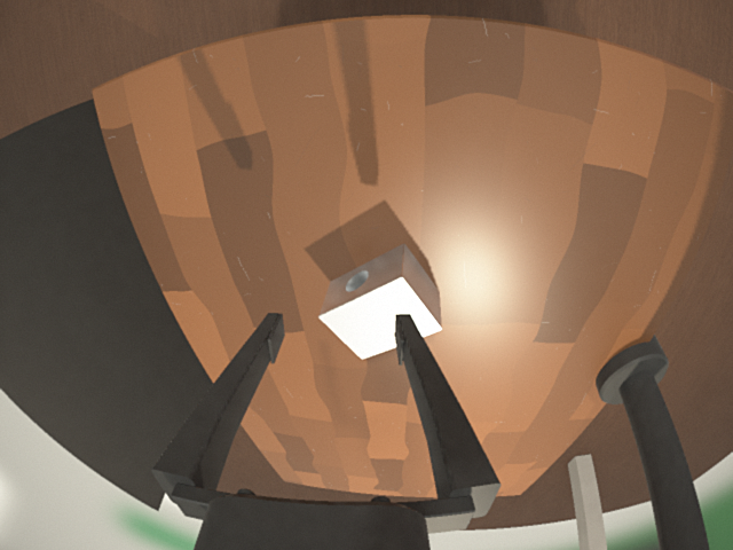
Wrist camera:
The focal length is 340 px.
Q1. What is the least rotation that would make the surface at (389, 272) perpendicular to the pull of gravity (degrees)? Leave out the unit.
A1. 90

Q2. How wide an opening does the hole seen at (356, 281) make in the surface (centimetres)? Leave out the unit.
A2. 2.0

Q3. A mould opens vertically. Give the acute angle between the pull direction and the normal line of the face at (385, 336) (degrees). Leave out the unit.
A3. 0

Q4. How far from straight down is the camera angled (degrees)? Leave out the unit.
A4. 38

